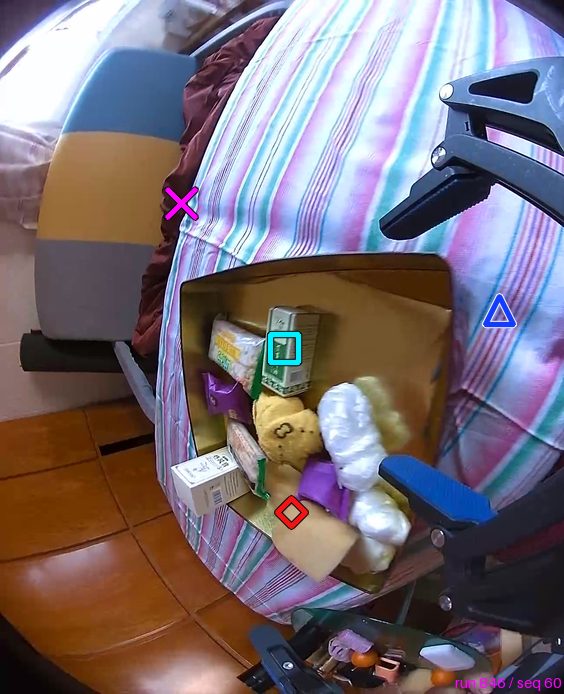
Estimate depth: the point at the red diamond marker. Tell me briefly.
Looks like 0.188 m.
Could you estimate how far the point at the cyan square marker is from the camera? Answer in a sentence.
I'd estimate 0.212 m.
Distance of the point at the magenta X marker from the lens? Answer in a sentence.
That's 0.371 m.
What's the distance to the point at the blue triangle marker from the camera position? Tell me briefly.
Estimated at 0.135 m.
